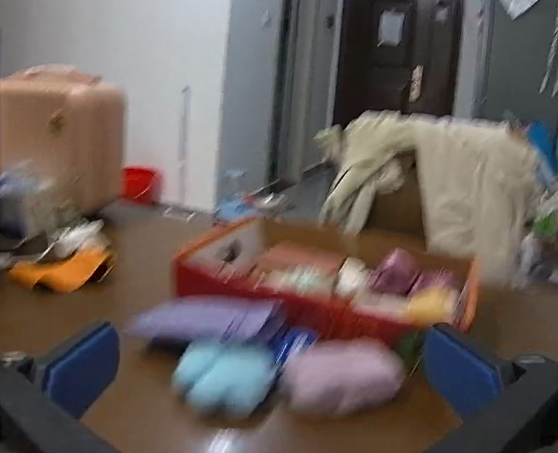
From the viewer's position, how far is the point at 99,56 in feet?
10.664

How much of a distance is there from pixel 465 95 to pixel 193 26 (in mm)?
2725

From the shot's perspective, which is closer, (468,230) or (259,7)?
(468,230)

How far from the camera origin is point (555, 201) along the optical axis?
1896 millimetres

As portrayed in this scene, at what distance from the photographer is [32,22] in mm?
3419

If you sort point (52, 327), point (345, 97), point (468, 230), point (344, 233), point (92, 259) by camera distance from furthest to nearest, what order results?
point (345, 97)
point (468, 230)
point (344, 233)
point (92, 259)
point (52, 327)

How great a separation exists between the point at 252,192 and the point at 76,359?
3.671m

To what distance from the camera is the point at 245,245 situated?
0.730 m

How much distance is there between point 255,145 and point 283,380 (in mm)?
3255

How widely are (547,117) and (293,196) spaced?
204.9 cm

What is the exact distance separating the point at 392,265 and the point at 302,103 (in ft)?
12.704

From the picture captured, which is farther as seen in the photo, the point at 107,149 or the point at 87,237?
the point at 107,149

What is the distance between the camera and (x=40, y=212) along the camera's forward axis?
2.467ft

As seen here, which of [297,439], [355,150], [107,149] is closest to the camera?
[297,439]

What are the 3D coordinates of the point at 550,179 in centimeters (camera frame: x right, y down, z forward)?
(122.2, -20.3, 211.1)

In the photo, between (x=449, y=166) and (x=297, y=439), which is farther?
(x=449, y=166)

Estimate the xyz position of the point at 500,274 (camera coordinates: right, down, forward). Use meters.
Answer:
(0.531, 0.118, 1.171)

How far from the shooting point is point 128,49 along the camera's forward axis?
3.150 meters

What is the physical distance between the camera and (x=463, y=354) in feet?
0.376

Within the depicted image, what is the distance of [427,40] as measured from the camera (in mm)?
4493

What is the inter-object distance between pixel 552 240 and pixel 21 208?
78.98 inches

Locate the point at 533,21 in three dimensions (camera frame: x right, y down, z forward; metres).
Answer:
(1.510, -1.202, 2.646)

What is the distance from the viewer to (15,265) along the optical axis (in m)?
0.636
